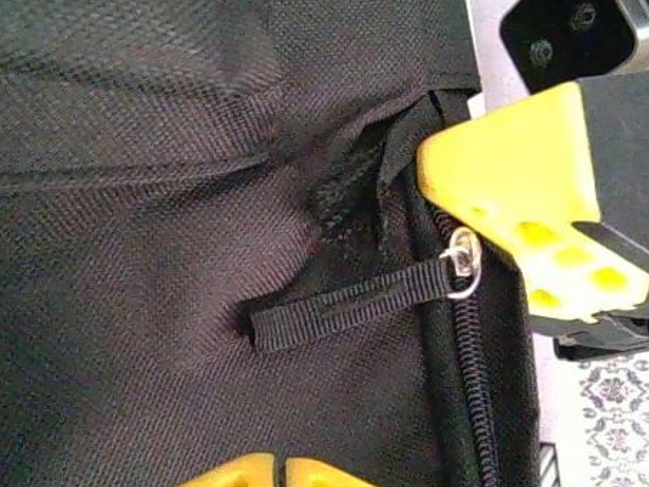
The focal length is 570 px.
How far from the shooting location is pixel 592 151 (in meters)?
0.13

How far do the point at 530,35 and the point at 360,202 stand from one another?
0.355 feet

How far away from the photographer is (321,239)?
0.481 ft

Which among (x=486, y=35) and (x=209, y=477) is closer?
(x=209, y=477)

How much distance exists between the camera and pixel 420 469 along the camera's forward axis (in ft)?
0.47

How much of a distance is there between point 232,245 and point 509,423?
8.0cm

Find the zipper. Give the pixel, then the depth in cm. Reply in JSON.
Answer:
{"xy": [473, 420], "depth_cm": 13.9}

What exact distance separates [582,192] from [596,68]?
8.8 centimetres

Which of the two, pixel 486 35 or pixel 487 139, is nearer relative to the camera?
pixel 487 139

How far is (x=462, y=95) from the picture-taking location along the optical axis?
15.8cm

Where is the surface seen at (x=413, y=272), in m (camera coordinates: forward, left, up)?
(0.137, -0.021, -0.007)

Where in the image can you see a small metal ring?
(462,259)

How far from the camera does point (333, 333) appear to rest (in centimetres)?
13.4

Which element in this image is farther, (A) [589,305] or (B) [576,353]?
(B) [576,353]

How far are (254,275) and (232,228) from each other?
0.01 m

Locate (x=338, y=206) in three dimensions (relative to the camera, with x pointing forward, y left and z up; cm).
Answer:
(14.5, -0.3, 0.9)

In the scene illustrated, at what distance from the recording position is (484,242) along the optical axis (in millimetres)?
145

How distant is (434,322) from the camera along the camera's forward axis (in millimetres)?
145

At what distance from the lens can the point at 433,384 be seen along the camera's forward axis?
146 mm
